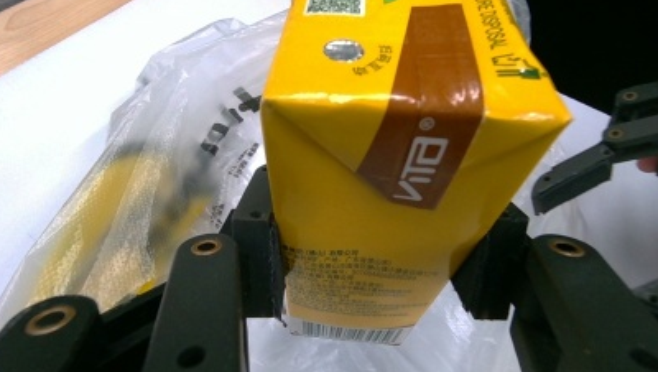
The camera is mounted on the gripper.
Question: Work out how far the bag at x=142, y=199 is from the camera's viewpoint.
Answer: 15.8 centimetres

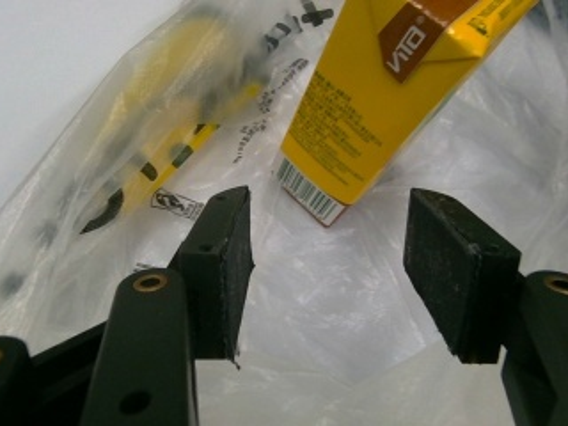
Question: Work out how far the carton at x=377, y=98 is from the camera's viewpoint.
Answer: 12.3 centimetres

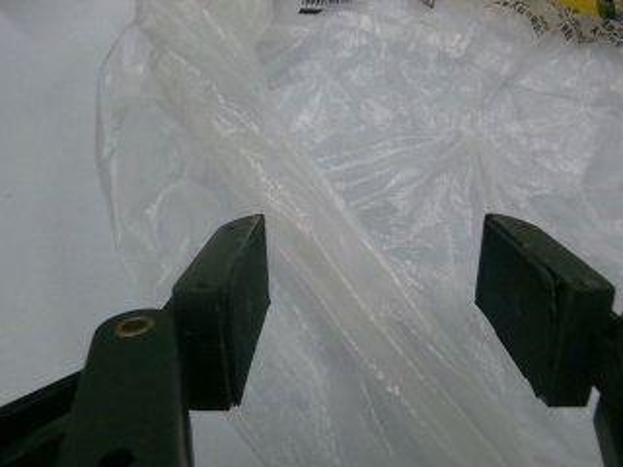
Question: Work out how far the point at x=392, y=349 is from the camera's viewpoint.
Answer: 13.6 centimetres

